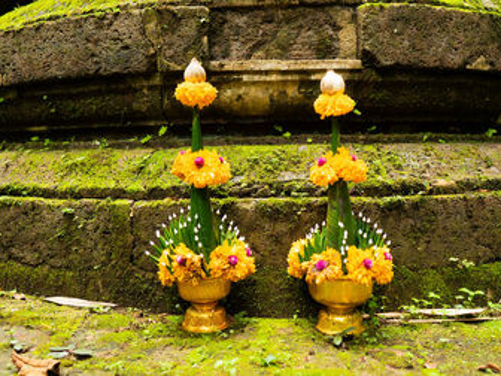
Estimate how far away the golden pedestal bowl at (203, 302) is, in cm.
207.0
